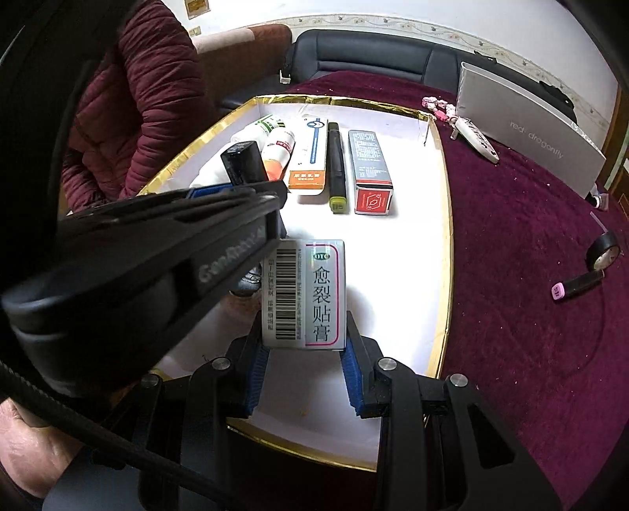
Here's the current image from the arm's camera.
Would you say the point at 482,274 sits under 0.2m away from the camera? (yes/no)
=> yes
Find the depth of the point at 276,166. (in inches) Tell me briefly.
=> The estimated depth of the point at 276,166 from the camera is 7.9in.
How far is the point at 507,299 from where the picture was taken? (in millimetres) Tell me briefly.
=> Looking through the camera, the point at 507,299 is about 130mm away.
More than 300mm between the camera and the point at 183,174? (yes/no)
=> no
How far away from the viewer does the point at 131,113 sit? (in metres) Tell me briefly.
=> From where the picture was taken, the point at 131,113 is about 0.290m away.
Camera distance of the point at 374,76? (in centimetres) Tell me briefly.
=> The point at 374,76 sits 42.9cm from the camera.
